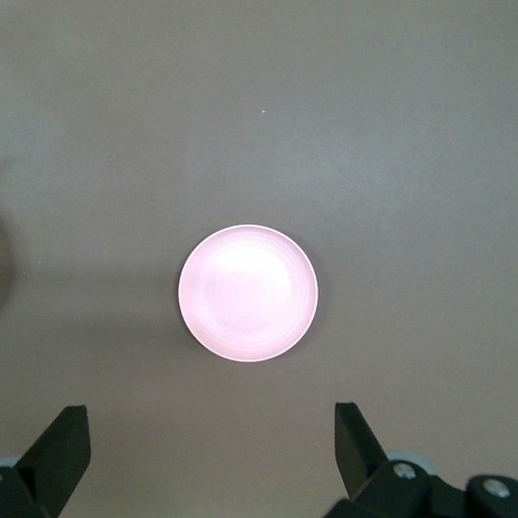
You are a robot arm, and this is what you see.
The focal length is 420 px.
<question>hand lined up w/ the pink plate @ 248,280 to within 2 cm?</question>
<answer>Nope.</answer>
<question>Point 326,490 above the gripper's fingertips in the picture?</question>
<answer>Nope.</answer>
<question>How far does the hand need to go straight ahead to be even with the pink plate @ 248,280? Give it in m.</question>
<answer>About 0.439 m.</answer>
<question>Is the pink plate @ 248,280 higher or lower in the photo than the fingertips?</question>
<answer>Higher.</answer>
